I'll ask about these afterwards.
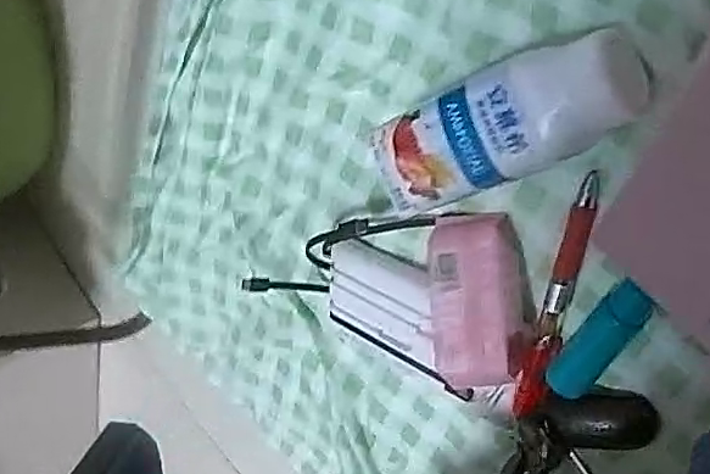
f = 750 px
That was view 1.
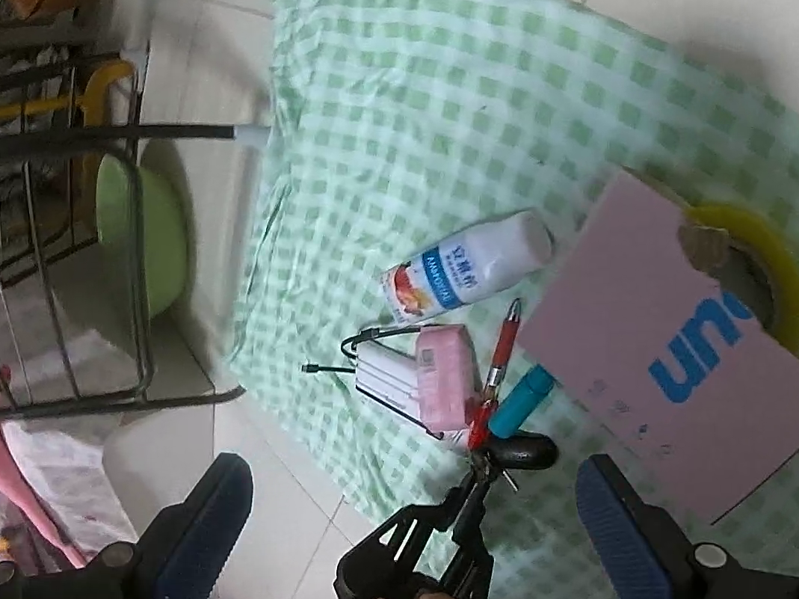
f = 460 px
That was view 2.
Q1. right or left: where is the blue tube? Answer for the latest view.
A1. Right

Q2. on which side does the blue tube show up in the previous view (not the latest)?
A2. Right

